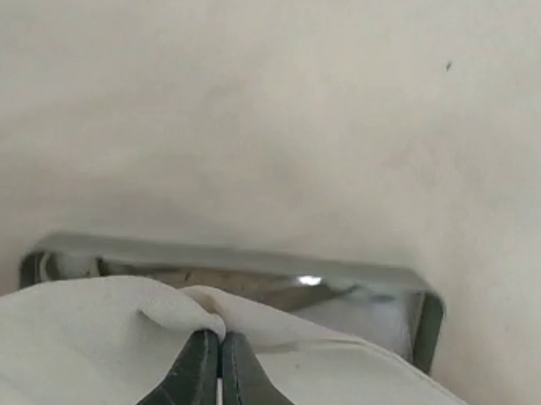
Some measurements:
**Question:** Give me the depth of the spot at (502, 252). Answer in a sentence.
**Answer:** In this image, the depth of the spot at (502, 252) is roughly 31.6 centimetres.

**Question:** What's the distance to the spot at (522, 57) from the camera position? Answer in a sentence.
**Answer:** The camera sees the spot at (522, 57) at a depth of 29.6 centimetres.

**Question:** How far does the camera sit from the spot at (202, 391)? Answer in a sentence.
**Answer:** Relative to the camera, the spot at (202, 391) sits at a depth of 10.0 centimetres.

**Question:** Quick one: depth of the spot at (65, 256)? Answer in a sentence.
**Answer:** The spot at (65, 256) appears at a camera distance of 29.5 centimetres.

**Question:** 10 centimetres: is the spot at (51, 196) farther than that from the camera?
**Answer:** yes

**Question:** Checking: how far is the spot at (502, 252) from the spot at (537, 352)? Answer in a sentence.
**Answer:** The actual distance between the spot at (502, 252) and the spot at (537, 352) is close to 6.2 centimetres.

